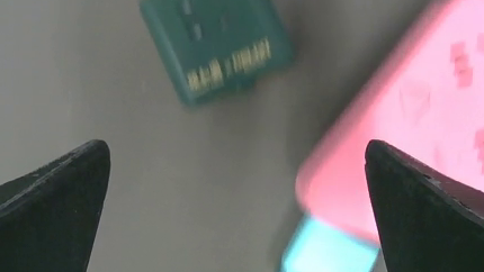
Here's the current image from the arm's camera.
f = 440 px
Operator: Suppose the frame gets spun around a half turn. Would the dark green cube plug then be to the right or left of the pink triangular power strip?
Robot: Right.
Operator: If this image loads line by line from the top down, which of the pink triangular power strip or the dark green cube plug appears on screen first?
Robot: The dark green cube plug.
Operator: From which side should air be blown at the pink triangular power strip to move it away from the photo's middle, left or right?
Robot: Left.
